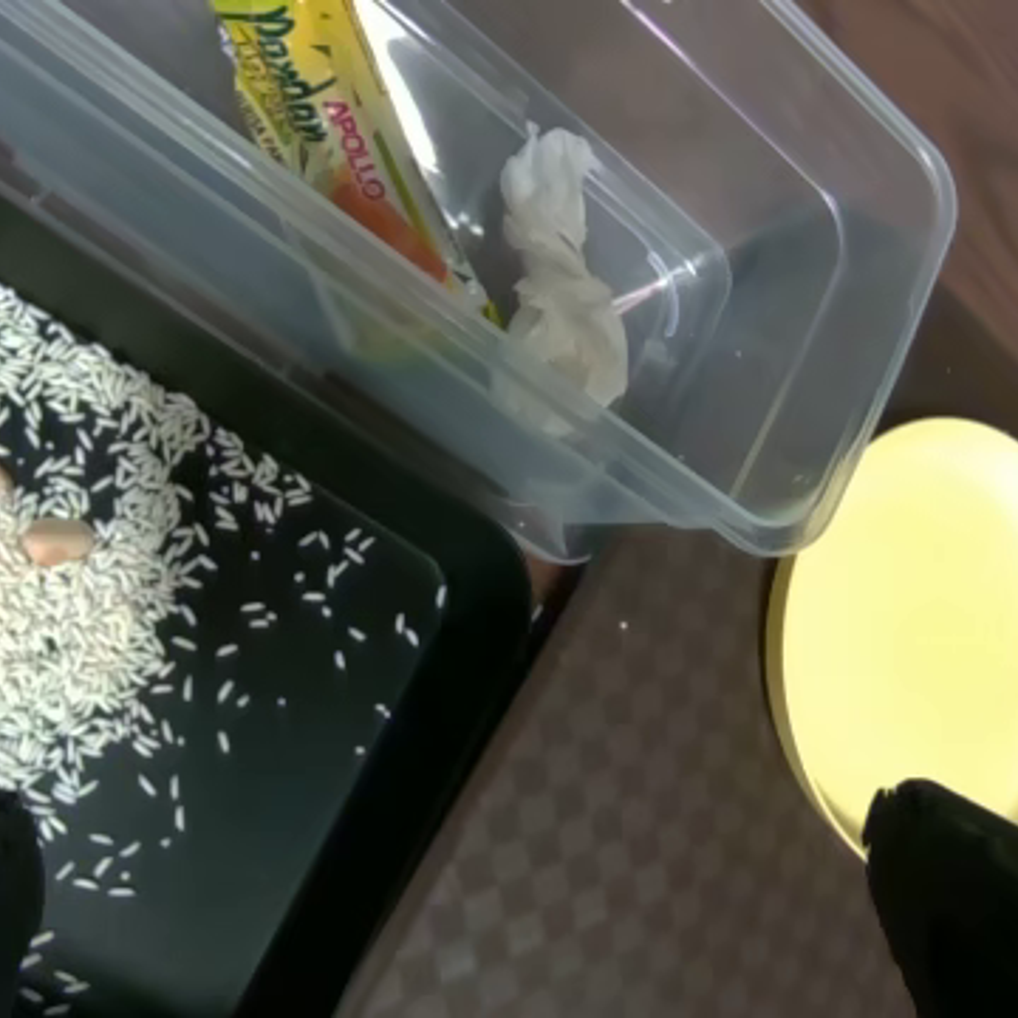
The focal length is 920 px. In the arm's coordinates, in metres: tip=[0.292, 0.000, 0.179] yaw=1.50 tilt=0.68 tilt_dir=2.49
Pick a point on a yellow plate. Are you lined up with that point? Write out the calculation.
Yellow plate: at (940, 609)
Spot straight below the gripper: (180, 682)
Offset right in the image ≈ 0.303 m
Offset up in the image ≈ 0.023 m
Image right, in the arm's axes = (cos(yaw), sin(yaw)) = (cos(1.50), sin(1.50)) = (0.071, 0.997)
Image up, in the arm's axes = (-sin(yaw), cos(yaw)) = (-0.997, 0.071)
Move = offset right × image right + offset up × image up = 0.303 × (0.071, 0.997) + 0.023 × (-0.997, 0.071) = (-0.001, 0.304) m
Goal = tip + move = (0.292, 0.000) + (-0.001, 0.304) = (0.291, 0.304) m
Distance to move = √((-0.001)² + 0.304²) = 0.304 m
Lined up (within 0.02 m)? 0.304 ≥ 0.02, so no
